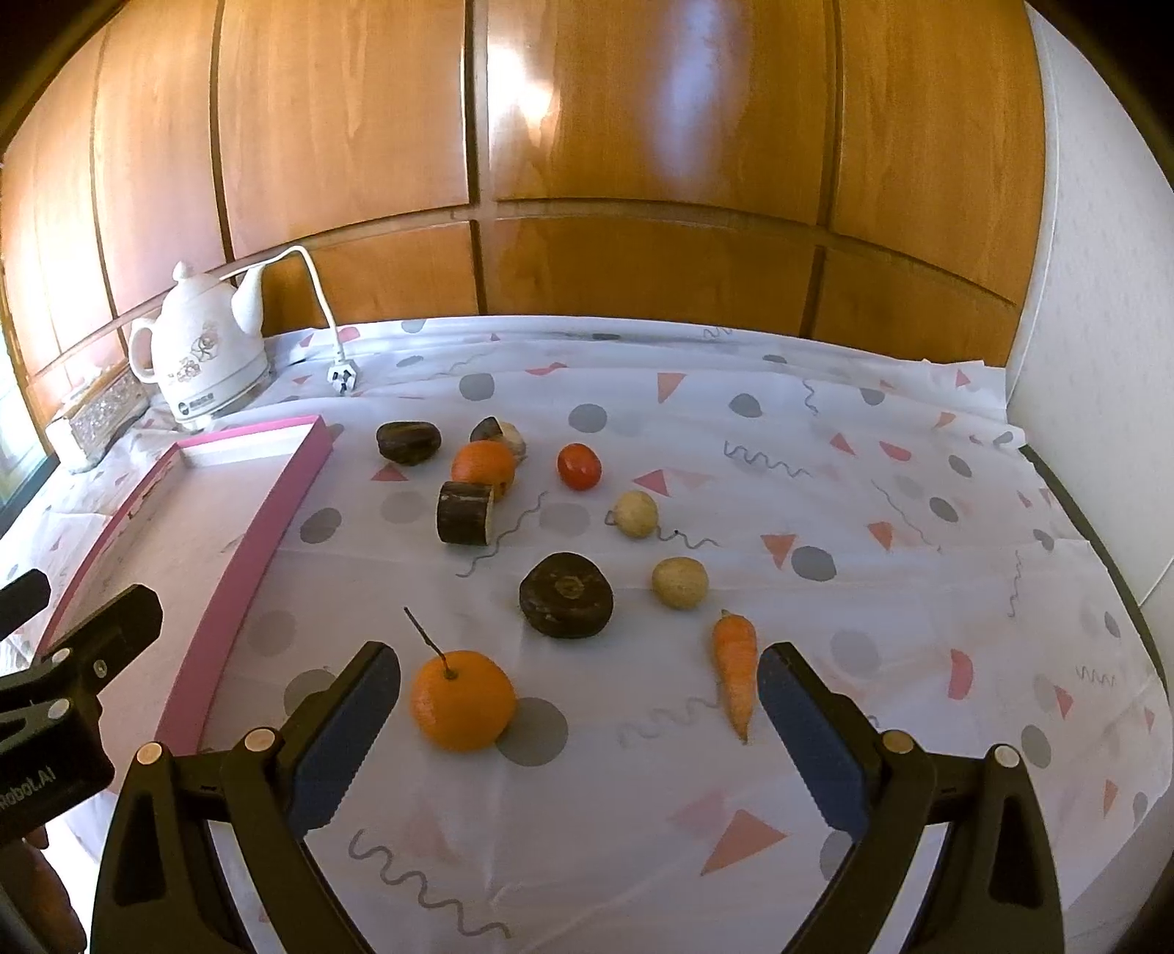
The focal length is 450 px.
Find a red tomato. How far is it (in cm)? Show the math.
Position in the image: (580, 468)
Endpoints: (568, 445), (589, 488)
Size in the image = sqrt((589 - 568)**2 + (488 - 445)**2) = 48 px
Real size ~ 3.1 cm
Depth = focal length * real size / size in the image = 450 * 3.1 / 48 = 29.1 cm
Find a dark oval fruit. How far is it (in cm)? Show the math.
Position in the image: (564, 597)
Endpoints: (519, 595), (613, 595)
Size in the image = 613 - 519 = 94 px
Real size ~ 4.3 cm
Depth = focal length * real size / size in the image = 450 * 4.3 / 94 = 20.6 cm
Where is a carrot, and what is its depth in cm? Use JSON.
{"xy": [735, 641], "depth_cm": 18.8}
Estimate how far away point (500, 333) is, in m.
0.48
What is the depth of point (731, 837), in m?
0.13
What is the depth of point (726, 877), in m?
0.12
